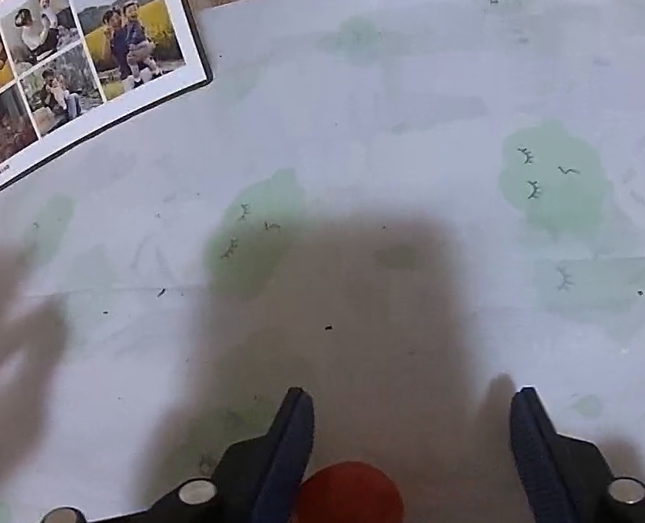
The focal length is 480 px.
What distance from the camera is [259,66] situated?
31.8cm

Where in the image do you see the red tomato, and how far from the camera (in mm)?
(349, 515), 96 mm

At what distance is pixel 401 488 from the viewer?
0.374 feet

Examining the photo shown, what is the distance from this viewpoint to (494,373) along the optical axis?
12.7 cm

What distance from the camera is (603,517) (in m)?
0.062

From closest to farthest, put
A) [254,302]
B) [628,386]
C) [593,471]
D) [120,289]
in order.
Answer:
[593,471] < [628,386] < [254,302] < [120,289]

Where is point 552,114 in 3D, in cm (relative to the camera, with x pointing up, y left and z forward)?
(7.0, -10.5, 19.9)

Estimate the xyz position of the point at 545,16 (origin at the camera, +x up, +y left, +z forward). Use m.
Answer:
(0.171, -0.145, 0.273)

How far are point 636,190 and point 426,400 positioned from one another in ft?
0.383

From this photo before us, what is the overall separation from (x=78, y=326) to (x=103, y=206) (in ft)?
0.286

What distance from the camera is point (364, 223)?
183 millimetres

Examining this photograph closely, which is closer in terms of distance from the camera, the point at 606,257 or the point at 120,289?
the point at 606,257

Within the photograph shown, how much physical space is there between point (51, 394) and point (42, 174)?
220 mm

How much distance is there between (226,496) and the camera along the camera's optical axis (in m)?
0.079

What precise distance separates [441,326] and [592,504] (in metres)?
0.082

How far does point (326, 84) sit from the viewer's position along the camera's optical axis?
270mm

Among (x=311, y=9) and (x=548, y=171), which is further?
(x=311, y=9)

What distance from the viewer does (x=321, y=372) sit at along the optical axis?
0.476ft
